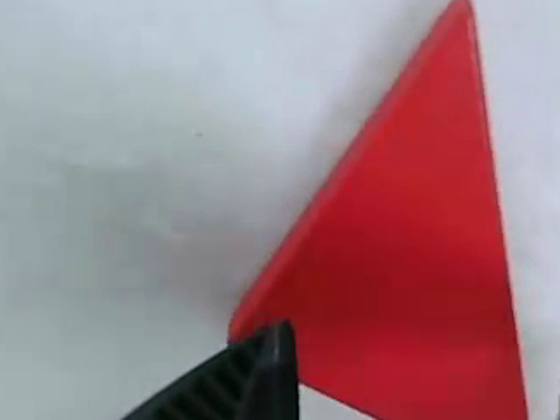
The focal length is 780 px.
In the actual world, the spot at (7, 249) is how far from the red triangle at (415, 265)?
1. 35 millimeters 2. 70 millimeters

2

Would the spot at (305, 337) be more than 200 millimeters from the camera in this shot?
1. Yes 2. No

2

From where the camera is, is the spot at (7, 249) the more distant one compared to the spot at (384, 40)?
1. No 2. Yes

2

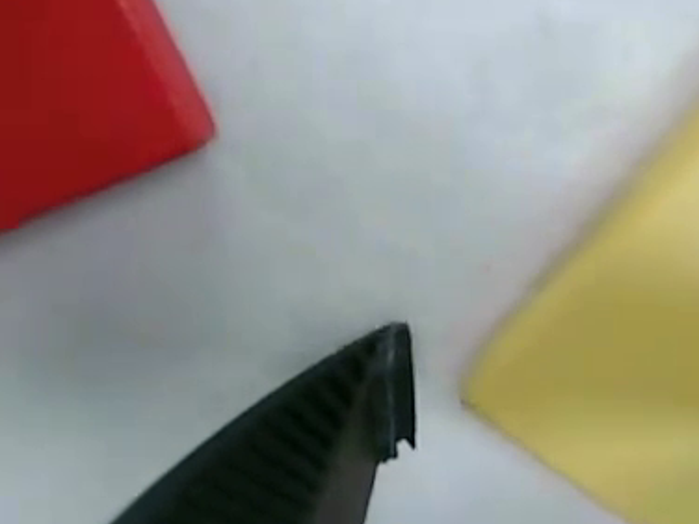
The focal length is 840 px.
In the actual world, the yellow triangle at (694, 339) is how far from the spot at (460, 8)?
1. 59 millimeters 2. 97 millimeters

1

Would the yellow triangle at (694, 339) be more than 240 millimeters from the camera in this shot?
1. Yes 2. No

2

